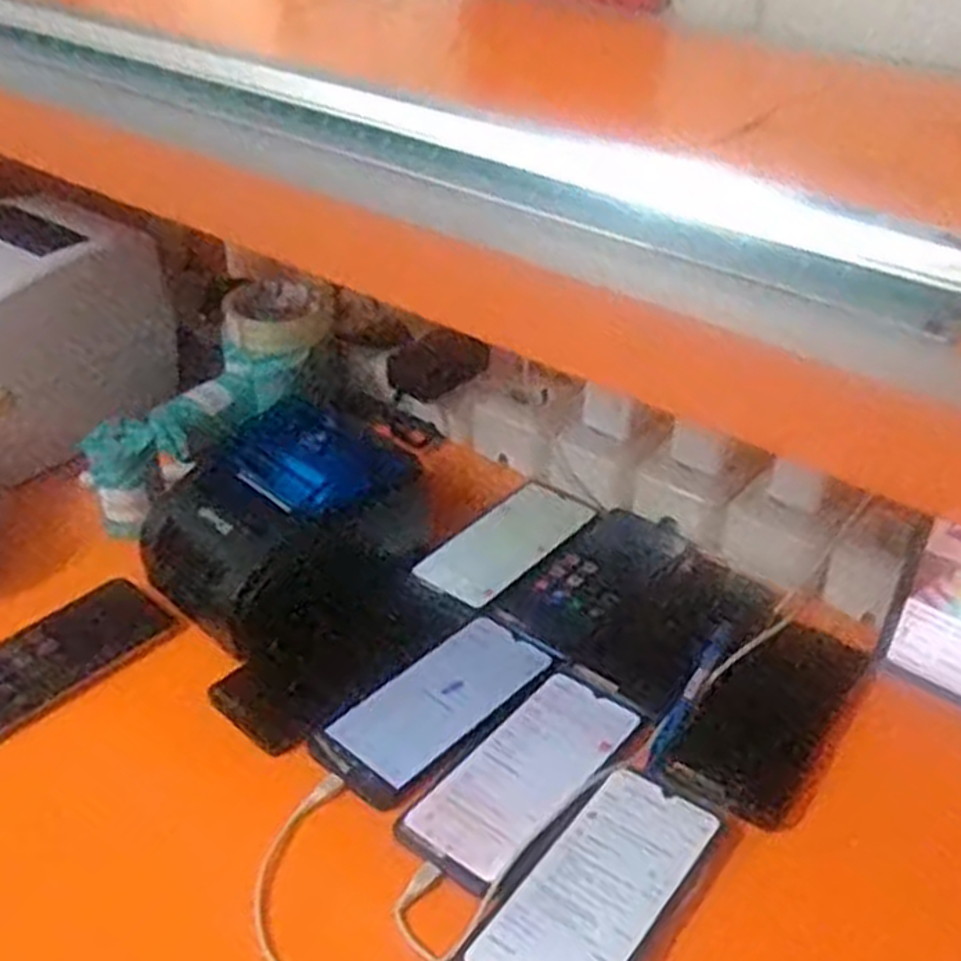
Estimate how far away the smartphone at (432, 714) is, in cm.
68.8
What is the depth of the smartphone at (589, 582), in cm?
77.8
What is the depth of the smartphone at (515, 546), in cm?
80.9
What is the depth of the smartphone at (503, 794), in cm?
63.7
